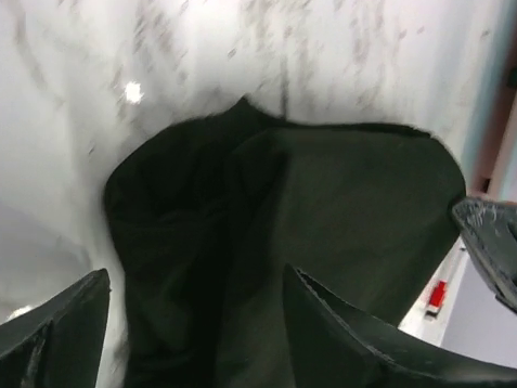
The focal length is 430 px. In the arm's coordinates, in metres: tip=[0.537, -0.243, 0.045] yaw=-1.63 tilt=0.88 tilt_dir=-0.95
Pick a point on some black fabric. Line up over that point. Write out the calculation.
Black fabric: at (237, 194)
Where the gripper would land: (183, 271)
Offset right in the image ≈ 0.023 m
Offset up in the image ≈ 0.025 m
Image right, in the arm's axes = (cos(yaw), sin(yaw)) = (cos(-1.63), sin(-1.63)) = (-0.059, -0.998)
Image up, in the arm's axes = (-sin(yaw), cos(yaw)) = (0.998, -0.059)
Move = offset right × image right + offset up × image up = 0.023 × (-0.059, -0.998) + 0.025 × (0.998, -0.059) = (0.024, -0.024) m
Target = tip + move = (0.537, -0.243) + (0.024, -0.024) = (0.561, -0.267) m
Length of the move = √(0.024² + (-0.024)²) = 0.034 m
Already lined up (within 0.02 m)? 0.034 ≥ 0.02, so no
